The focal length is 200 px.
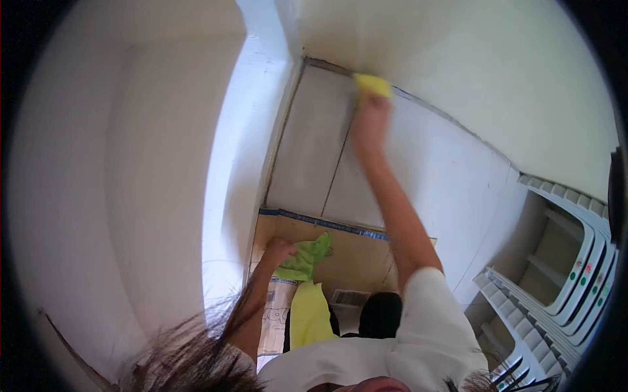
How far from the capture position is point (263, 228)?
1.634 feet

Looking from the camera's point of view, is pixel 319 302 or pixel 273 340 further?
pixel 273 340

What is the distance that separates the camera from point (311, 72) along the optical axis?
39.43 inches

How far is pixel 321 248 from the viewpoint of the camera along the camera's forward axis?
1.683 feet

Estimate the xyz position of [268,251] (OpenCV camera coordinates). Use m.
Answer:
(-0.124, 0.138, 0.499)

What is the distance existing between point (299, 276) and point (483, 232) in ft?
2.121

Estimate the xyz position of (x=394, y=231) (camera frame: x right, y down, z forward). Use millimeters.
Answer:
(125, 55, 304)

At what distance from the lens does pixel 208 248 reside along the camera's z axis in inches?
16.95

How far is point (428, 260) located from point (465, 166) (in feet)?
1.221

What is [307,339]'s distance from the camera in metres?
0.387

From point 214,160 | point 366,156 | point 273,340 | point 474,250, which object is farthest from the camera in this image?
point 273,340

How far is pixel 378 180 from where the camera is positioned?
12.72 inches

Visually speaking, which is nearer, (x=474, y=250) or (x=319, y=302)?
(x=319, y=302)

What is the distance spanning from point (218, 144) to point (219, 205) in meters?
0.132

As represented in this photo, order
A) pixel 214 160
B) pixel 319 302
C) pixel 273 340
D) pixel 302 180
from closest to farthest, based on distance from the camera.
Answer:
pixel 214 160
pixel 319 302
pixel 273 340
pixel 302 180

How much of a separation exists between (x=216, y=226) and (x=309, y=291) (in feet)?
0.956

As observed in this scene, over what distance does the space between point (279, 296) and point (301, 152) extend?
2.455ft

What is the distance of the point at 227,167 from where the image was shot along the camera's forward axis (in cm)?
38.3

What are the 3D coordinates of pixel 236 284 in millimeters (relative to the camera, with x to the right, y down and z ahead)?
(-210, 227, 463)

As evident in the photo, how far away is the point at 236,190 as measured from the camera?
0.396 meters

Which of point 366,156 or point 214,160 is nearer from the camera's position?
point 366,156

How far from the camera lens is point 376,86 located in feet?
1.099

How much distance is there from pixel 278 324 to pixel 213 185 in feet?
1.720
